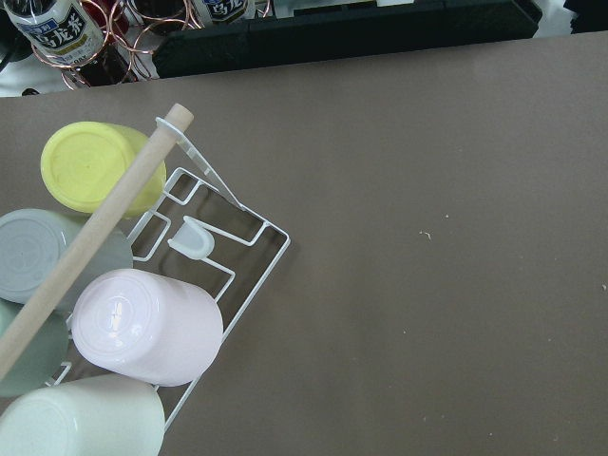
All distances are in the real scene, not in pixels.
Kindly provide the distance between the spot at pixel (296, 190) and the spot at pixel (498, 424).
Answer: 27.3 centimeters
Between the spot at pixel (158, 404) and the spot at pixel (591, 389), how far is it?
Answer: 35.5 centimeters
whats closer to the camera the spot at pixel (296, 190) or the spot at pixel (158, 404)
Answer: The spot at pixel (158, 404)
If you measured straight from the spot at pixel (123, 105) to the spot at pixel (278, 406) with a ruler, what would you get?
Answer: 34.1 centimeters
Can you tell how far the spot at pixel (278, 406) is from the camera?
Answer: 38.8 centimeters
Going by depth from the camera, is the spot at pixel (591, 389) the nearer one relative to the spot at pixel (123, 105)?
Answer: Yes
